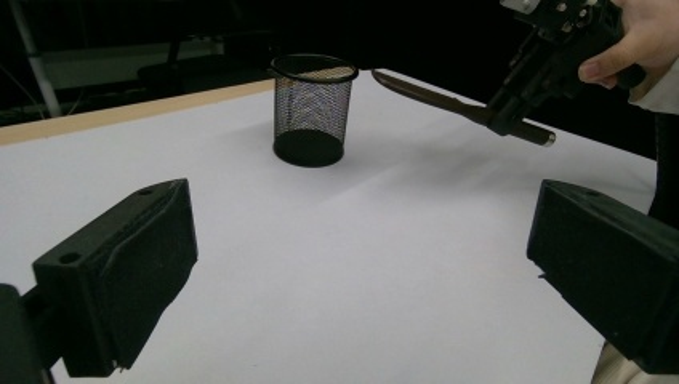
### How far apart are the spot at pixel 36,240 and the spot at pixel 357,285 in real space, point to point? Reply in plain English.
That's roughly 240 millimetres.

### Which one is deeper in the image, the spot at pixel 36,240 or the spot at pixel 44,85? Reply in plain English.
The spot at pixel 44,85, I'd say.

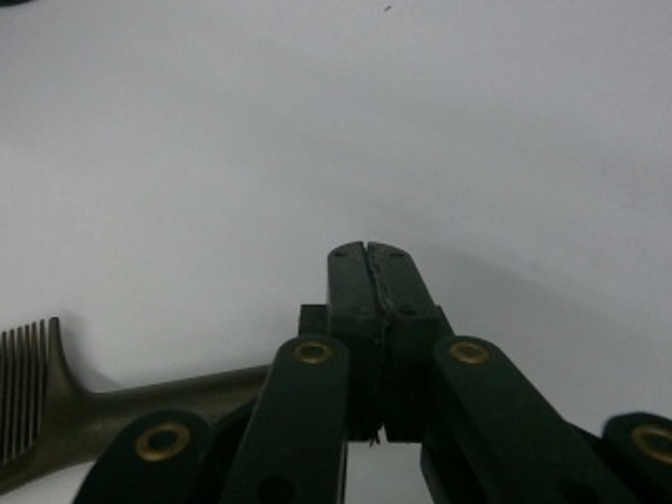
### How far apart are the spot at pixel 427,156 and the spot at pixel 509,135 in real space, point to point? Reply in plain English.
That's roughly 29 millimetres.

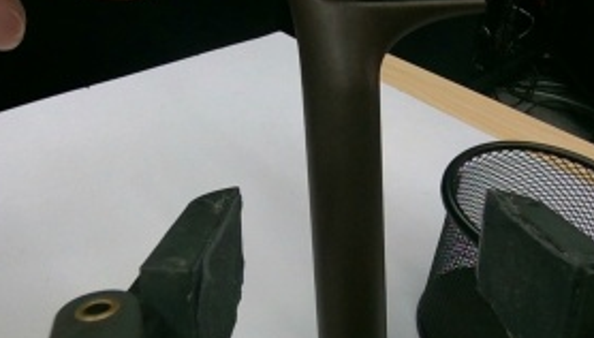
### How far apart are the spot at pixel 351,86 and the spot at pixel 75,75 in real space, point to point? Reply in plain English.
That's roughly 808 millimetres.

